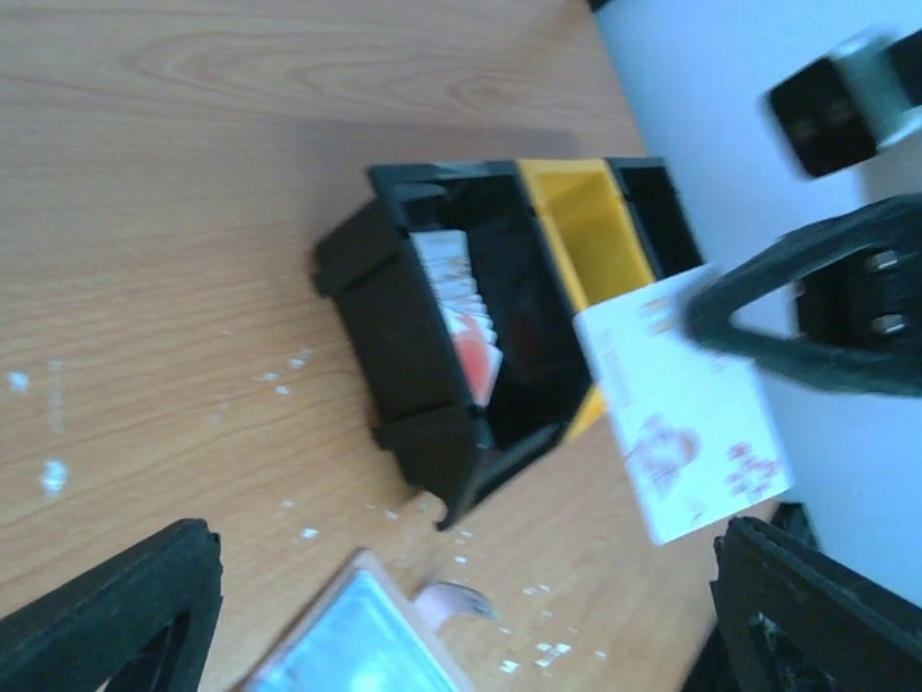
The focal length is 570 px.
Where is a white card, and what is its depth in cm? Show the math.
Location: (689, 414)
Edge pixels: (615, 429), (756, 377)
Size in pixels = √((756 - 615)² + (429 - 377)²) = 150 px
Actual size ≈ 5.3 cm
Distance from the camera = focal length × actual size / size in pixels = 570 × 5.3 / 150 = 20.1 cm
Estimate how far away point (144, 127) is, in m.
0.271
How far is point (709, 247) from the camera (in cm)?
73.7
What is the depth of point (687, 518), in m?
0.184
